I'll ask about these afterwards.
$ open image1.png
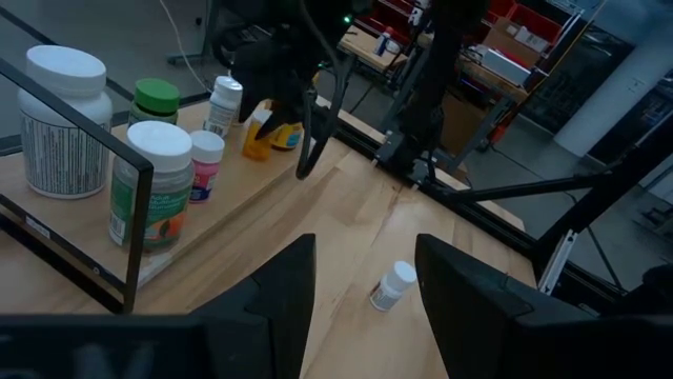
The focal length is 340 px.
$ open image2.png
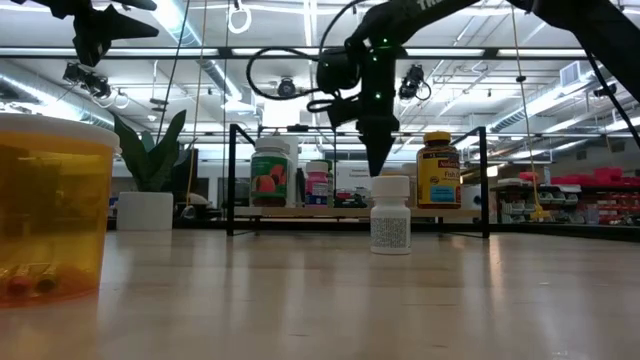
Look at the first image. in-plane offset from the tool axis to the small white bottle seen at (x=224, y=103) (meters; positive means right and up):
[-0.15, 0.02]
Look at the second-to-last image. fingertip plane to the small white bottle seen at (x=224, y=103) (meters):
0.33
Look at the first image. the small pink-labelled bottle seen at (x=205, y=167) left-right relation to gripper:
left
